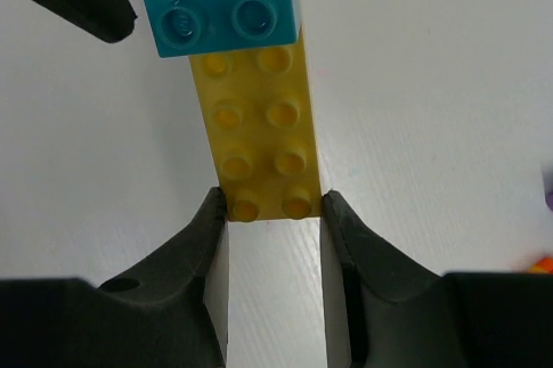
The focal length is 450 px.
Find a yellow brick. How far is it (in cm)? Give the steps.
Pixel: (253, 96)
Edges: (209, 145), (312, 123)
Span in pixels = sqrt((312 - 209)**2 + (145 - 123)**2) = 105 px
Actual span ~ 3.0 cm
Distance = focal length * actual span / span in pixels = 450 * 3.0 / 105 = 12.9 cm
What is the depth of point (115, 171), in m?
0.302
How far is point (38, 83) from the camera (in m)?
0.299
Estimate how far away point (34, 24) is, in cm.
29.9
